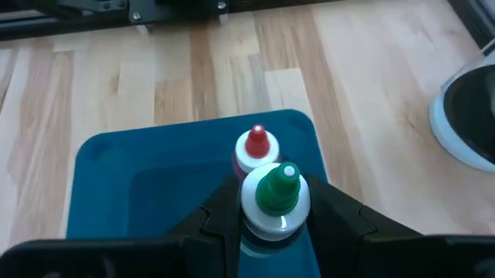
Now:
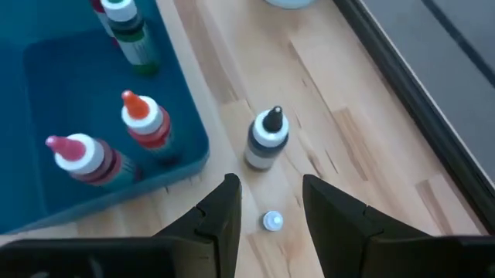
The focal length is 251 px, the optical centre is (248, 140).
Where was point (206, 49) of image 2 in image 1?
hidden
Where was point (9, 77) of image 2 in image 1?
[112, 230]
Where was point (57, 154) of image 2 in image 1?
out of view
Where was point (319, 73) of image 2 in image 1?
out of view
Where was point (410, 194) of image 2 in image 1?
out of view
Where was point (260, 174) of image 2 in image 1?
out of view
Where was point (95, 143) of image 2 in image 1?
out of view
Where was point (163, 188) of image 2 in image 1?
out of view
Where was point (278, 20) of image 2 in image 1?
[468, 189]
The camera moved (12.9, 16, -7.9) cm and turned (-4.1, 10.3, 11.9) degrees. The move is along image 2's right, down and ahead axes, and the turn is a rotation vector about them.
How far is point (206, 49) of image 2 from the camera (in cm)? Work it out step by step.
Same point in image 1: hidden, so can't triangulate
Estimated depth: about 33.0 cm
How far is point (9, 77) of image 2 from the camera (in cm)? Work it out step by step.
Same point in image 1: (112, 230)
Lens distortion: small
Without the rotation = (112, 230) rotated by (4.1, -10.3, -11.9) degrees = (75, 252)
Parallax in y = 252 - 77 = 175 px
Pixels from centre = 252 - 140 = 112 px
Depth = (focal length * move down - pixels from centre * move ahead) / parallax = (251 * 16 - 112 * (-7.9)) / 175 = (4016 - (-884.8)) / 175 = 4900.8 / 175 = 28.0 cm
